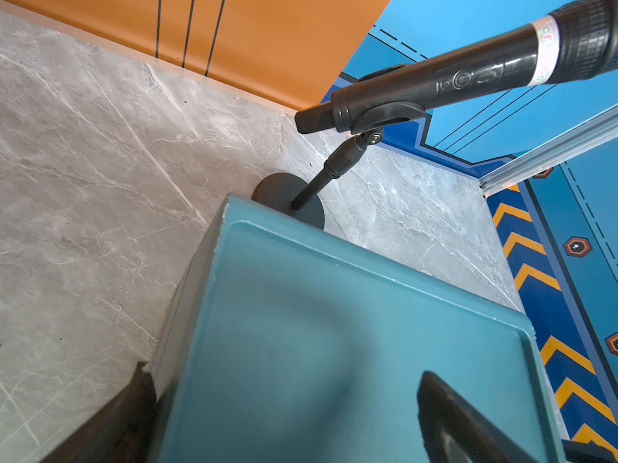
Q1. teleop check: sideways distance from claw to the microphone? Roughly is fine. Reply in plain English.
A1. The lateral shift required before the jaws line up with the microphone is 7 inches right.

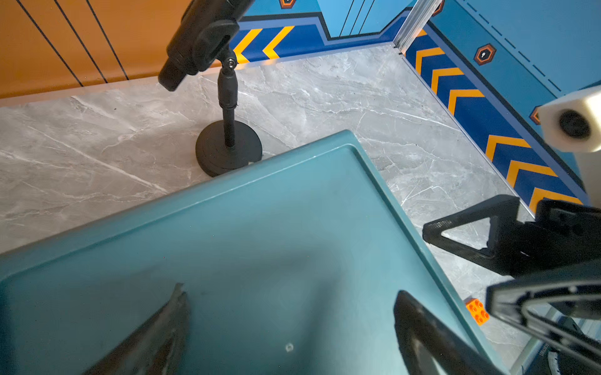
Q2. teleop check: sideways distance from claw to the round-based stand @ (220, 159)? Roughly is fine. Reply in plain English.
A2. The lateral shift required before the jaws line up with the round-based stand is 5 inches left.

